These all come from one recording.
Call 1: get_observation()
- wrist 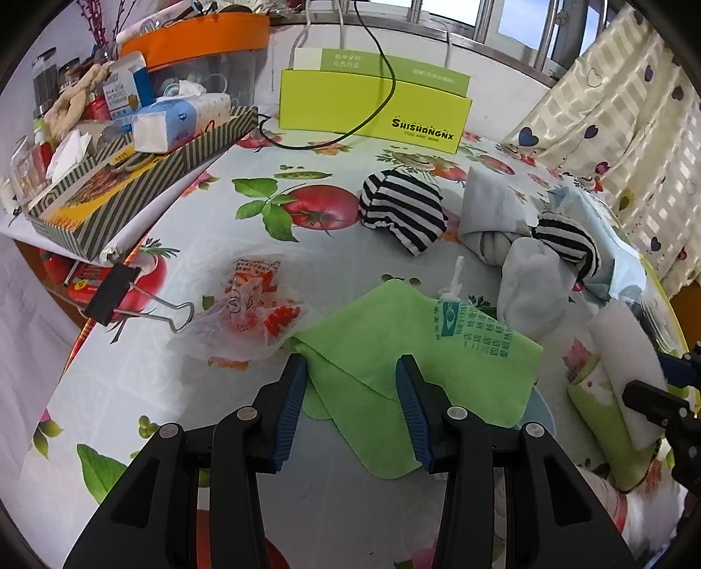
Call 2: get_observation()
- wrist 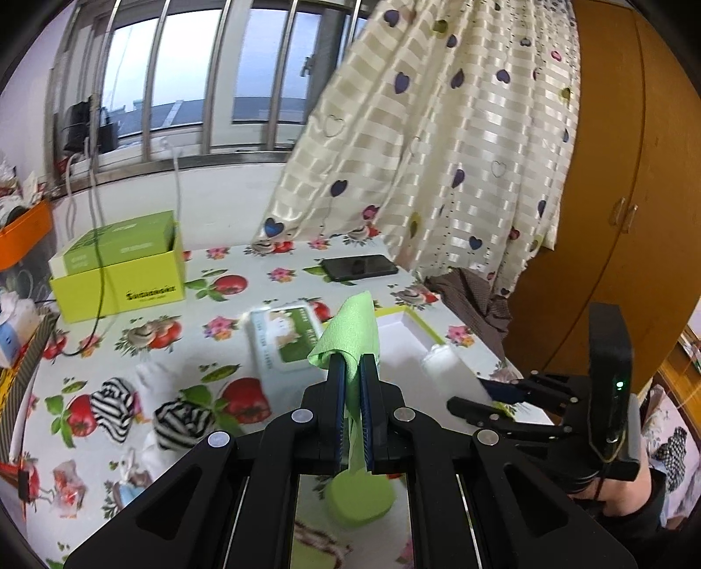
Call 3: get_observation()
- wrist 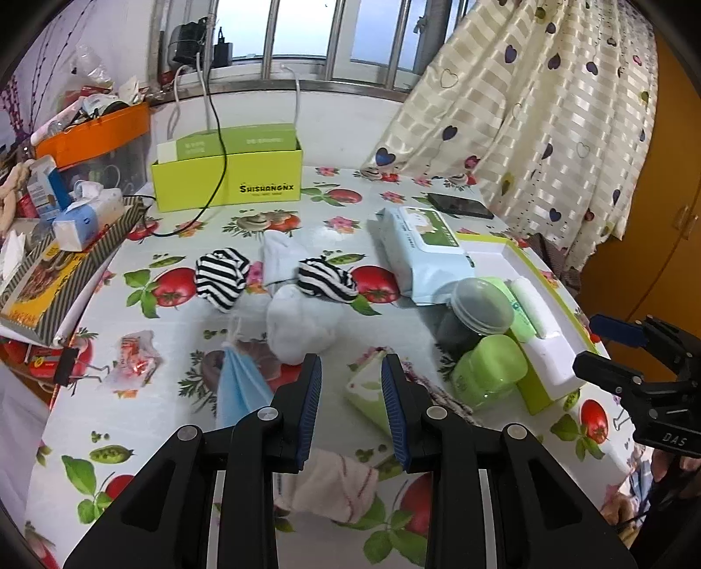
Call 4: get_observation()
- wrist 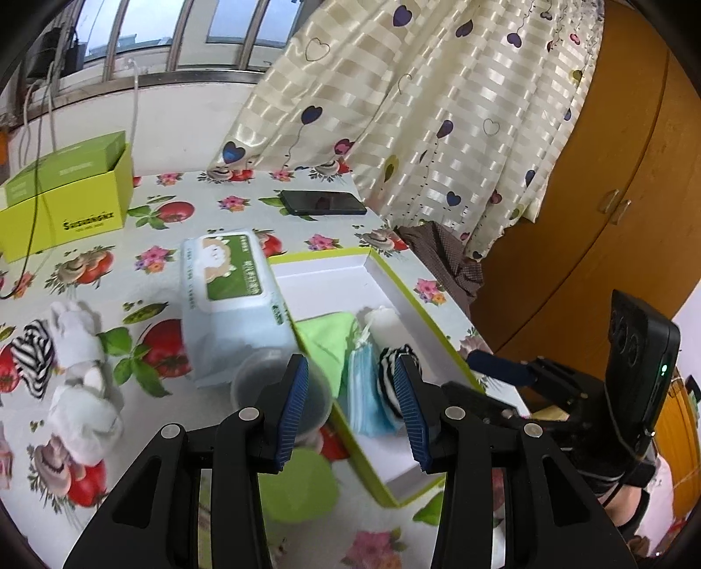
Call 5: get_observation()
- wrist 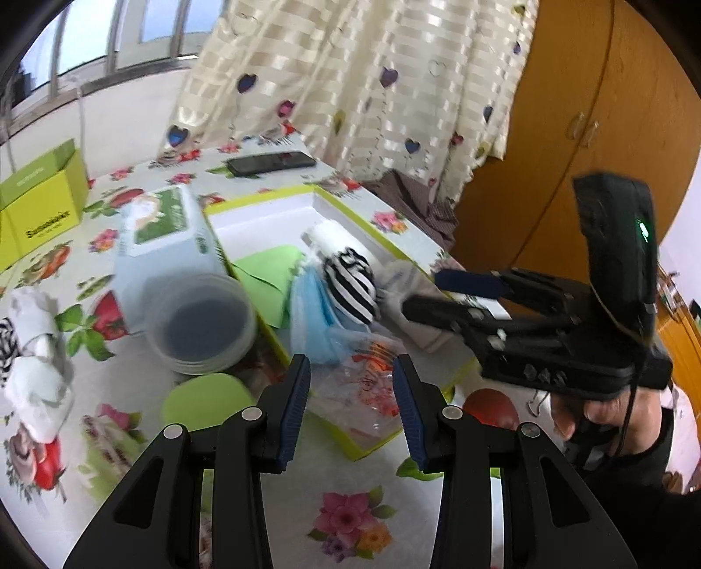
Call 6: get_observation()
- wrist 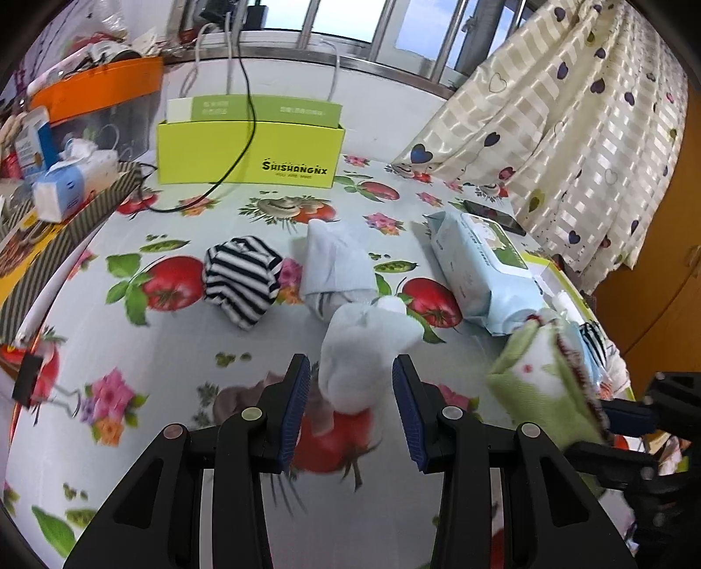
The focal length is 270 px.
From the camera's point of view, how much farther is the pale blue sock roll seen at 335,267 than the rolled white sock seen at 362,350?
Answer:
About 4.8 cm.
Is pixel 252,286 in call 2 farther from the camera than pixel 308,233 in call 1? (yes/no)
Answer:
Yes.
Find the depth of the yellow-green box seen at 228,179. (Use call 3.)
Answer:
About 39.2 cm.
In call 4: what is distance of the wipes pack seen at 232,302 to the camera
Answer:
About 20.1 cm.
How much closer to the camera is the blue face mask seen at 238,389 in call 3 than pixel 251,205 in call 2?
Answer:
37.0 cm.
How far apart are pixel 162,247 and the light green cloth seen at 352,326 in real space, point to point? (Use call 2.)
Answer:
About 36.8 cm.
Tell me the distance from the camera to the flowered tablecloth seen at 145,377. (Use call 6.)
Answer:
About 13.8 cm.
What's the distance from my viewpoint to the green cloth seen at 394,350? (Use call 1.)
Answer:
About 12.6 cm.
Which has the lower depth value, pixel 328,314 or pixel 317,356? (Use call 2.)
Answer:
Pixel 317,356.
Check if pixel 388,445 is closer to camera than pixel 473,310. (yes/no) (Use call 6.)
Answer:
Yes.
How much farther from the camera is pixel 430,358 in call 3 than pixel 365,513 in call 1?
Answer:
17.1 cm.
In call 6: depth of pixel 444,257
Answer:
About 28.6 cm.
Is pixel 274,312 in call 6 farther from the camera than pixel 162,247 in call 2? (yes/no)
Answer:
No.
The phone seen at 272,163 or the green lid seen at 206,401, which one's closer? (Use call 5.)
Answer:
The green lid.
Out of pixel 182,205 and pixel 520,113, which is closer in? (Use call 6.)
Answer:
Pixel 182,205.
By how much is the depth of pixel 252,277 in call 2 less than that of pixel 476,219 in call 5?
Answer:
41.1 cm.
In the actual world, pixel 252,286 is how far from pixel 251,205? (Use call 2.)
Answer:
About 19.8 cm.
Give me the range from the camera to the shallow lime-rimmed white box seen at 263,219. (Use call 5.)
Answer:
About 31.1 cm.
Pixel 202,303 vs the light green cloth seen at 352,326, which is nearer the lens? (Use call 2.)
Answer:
The light green cloth seen at 352,326.
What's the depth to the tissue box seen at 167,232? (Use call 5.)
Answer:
About 17.4 cm.
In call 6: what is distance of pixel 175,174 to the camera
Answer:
About 30.2 cm.
